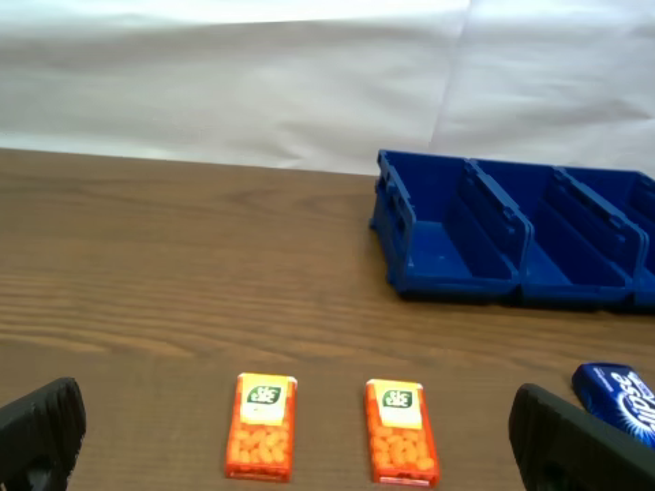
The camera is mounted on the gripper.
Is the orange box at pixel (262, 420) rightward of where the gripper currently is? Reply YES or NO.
NO

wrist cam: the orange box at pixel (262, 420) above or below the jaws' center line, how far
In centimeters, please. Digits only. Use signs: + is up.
-13.5

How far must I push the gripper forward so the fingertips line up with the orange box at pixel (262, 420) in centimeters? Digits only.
11.7

